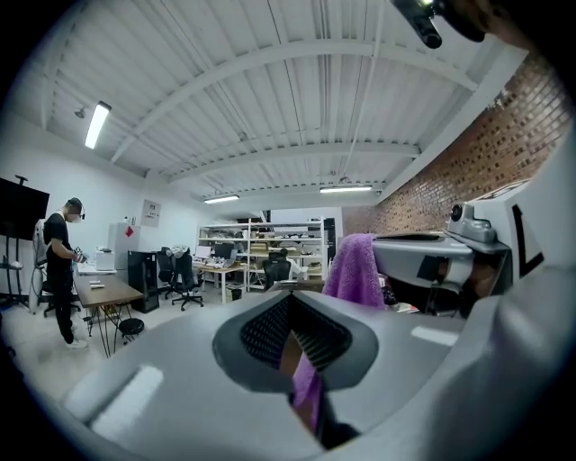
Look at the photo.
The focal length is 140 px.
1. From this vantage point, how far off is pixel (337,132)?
2.18 m
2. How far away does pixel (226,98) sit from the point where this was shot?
1.46 m
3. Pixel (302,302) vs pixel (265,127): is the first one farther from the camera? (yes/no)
no
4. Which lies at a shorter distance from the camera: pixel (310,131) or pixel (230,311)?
pixel (230,311)
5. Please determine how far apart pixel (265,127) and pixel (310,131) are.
0.81 m
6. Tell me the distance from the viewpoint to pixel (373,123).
1.85 m
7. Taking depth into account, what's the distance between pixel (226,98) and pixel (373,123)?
2.42 m
